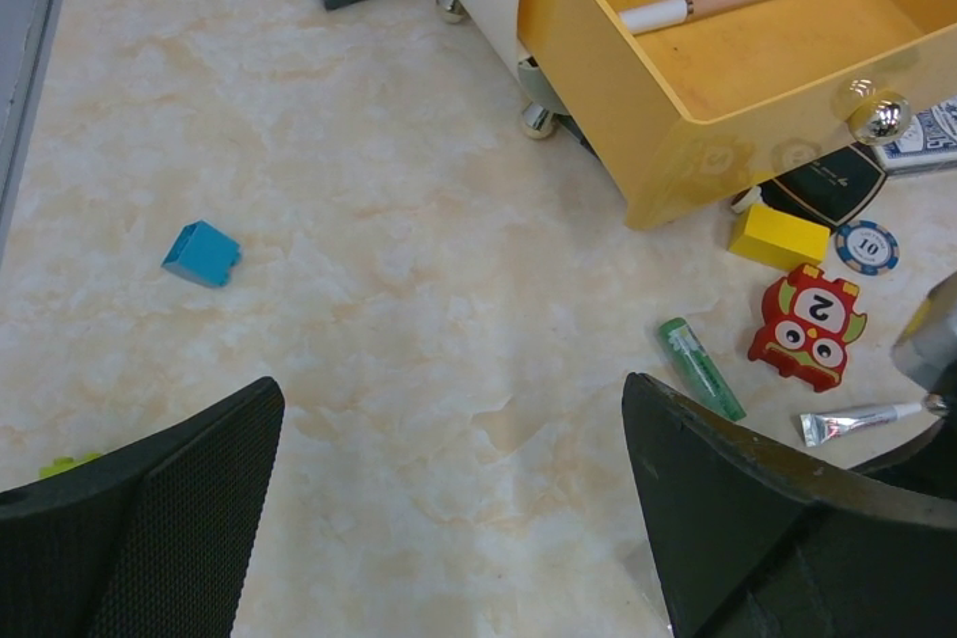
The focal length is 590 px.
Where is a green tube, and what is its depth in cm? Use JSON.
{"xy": [692, 360], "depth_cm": 34.2}
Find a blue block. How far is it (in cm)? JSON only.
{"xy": [204, 254], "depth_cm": 36.3}
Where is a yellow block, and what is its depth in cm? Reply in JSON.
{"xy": [775, 238], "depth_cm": 36.3}
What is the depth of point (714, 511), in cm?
9.7
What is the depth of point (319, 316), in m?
0.371
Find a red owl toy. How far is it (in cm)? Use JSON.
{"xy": [812, 326], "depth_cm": 34.8}
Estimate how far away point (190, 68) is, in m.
0.444
